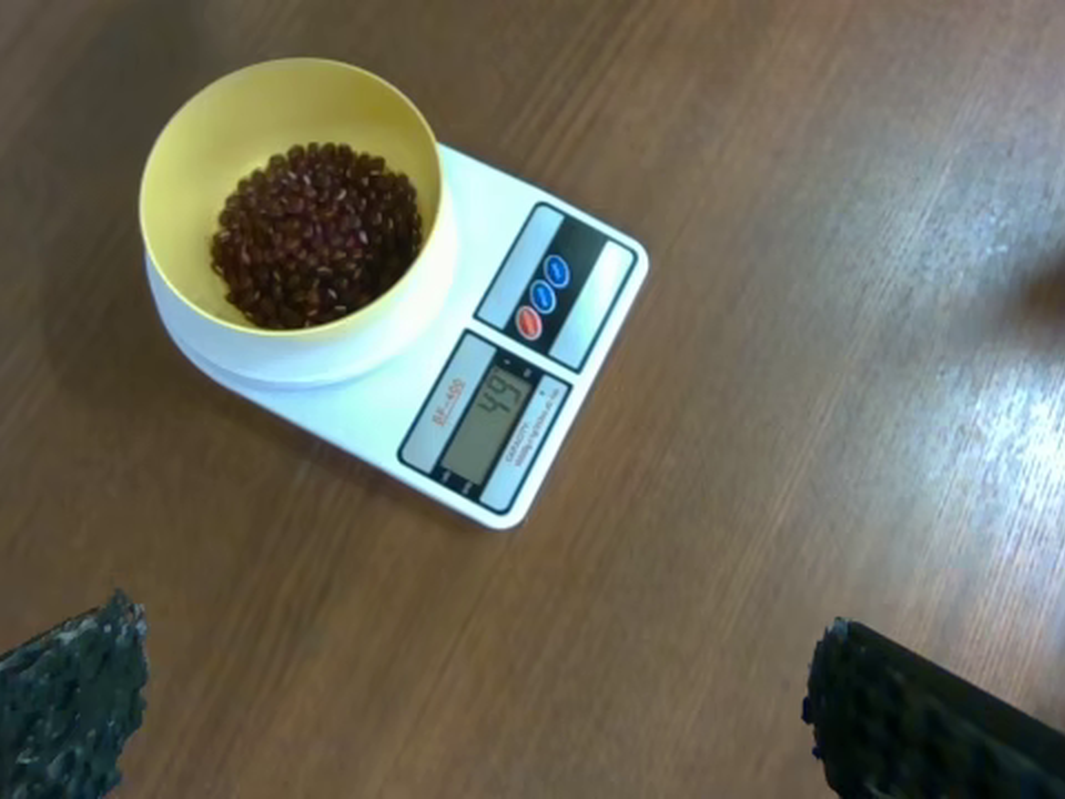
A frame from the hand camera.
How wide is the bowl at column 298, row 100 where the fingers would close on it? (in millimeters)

120 mm wide.

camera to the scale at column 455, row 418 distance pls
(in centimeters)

The depth is 32.3 cm.

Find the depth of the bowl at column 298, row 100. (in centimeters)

It's 31.0 cm away.

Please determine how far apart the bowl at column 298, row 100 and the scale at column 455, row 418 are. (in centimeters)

About 15.3 cm, straight-line.

